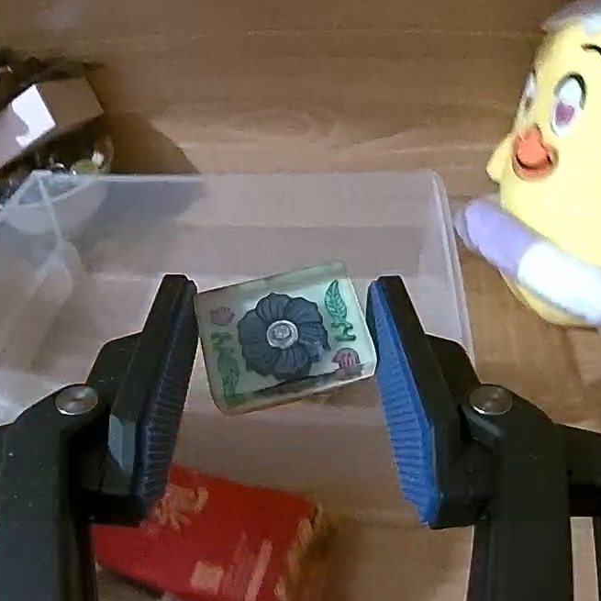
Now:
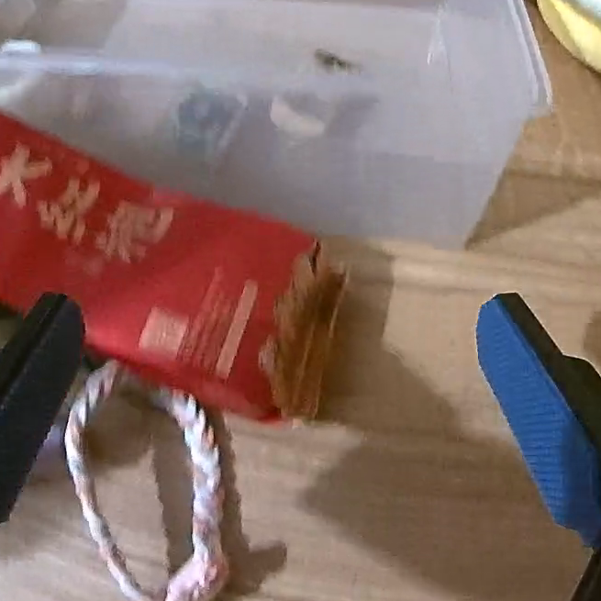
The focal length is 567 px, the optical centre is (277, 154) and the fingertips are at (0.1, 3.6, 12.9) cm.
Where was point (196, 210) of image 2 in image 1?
[225, 490]
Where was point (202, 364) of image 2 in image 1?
[235, 595]
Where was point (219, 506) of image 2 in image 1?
out of view
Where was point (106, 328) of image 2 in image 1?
[164, 573]
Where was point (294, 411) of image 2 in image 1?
out of view
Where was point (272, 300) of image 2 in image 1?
[283, 550]
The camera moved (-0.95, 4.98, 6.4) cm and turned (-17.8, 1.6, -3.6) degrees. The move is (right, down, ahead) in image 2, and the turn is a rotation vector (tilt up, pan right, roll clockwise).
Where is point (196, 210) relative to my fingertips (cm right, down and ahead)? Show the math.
Match in image 1: (225, 490)
Lens distortion: too large to triangulate
Depth ≈ 16.8 cm
Right of the camera = (x − centre x) × depth ÷ focal length = (196 − 277) × 16.8 ÷ 567 = -2.4 cm
Down from the camera = (y − centre y) × depth ÷ focal length = (210 − 154) × 16.8 ÷ 567 = 1.7 cm
From the fingertips = (right, down, depth) − fingertips = (-2.4, 1.7, 16.8) − (0.1, 3.6, 12.9) = (-2.5, -1.9, 3.9) cm
If I closed now, would that point be between the fingertips? no
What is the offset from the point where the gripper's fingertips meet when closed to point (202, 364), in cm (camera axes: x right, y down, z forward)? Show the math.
Match in image 1: (235, 595)
Lens distortion: too large to triangulate
Depth ≈ 13.7 cm
Right of the camera ≈ -1.9 cm
Down from the camera ≈ 5.4 cm
From the fingertips = (right, down, depth) − fingertips = (-1.9, 5.4, 13.7) − (0.1, 3.6, 12.9) = (-2.0, 1.8, 0.8) cm
If I closed now, would that point be between the fingertips? no
